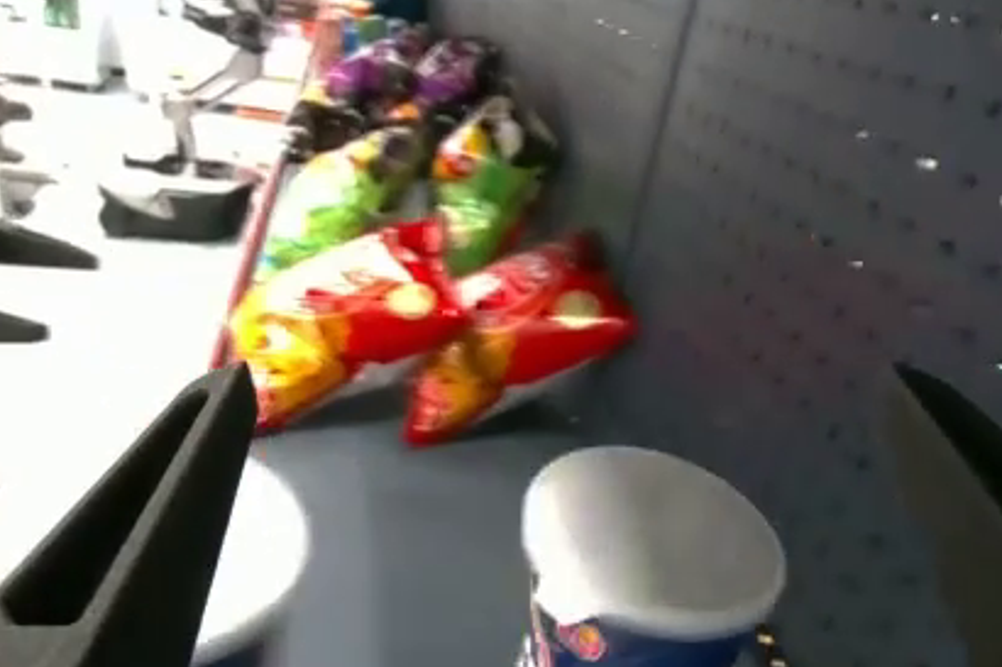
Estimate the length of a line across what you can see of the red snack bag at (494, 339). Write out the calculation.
Physical size ≈ 17.6 cm
Edges: (414, 381), (607, 281)
Apparent size = √((607 - 414)² + (381 - 281)²) = 217 px
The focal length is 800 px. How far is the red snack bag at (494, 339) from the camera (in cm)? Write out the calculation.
Depth = focal length · physical size / apparent size = 800 · 17.6 / 217 = 64.9 cm
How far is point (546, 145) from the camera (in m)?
0.828
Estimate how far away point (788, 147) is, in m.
0.433
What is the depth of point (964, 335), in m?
0.316
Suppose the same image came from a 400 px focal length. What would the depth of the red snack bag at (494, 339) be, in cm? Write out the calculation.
Depth = focal length · physical size / apparent size = 400 · 17.6 / 217 = 32.4 cm
